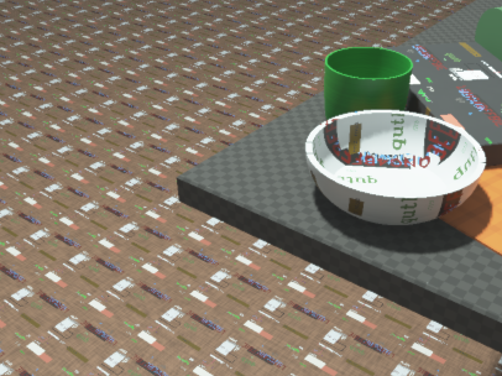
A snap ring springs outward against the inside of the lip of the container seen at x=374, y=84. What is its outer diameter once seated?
approximately 8 centimeters

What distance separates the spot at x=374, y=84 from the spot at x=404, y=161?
approximately 8 centimeters

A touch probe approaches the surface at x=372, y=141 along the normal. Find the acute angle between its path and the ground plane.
approximately 34°

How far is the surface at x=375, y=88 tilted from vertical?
approximately 1°

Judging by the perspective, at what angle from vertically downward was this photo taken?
approximately 57°

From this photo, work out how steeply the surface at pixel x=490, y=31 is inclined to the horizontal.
approximately 90°

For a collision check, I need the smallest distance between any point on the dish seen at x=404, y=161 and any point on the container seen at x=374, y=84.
approximately 3 centimeters

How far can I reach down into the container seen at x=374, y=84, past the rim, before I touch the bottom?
approximately 5 centimeters

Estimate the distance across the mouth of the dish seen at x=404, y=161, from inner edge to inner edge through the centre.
approximately 13 centimeters

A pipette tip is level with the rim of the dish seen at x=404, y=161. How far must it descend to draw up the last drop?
approximately 4 centimeters

